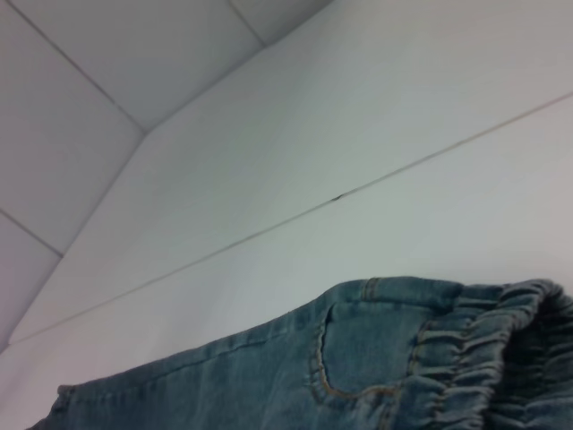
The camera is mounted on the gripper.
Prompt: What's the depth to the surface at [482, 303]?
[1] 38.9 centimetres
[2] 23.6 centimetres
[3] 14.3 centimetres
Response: 2

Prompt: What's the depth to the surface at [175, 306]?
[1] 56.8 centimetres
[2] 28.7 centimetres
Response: 1

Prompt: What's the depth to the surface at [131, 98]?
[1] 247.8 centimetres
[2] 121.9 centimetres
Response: 2

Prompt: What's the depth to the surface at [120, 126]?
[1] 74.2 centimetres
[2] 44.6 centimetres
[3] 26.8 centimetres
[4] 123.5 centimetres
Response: 4

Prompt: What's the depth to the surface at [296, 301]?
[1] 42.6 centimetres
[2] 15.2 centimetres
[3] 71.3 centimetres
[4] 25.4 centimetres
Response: 1

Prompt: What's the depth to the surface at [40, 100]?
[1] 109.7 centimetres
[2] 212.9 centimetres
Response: 1

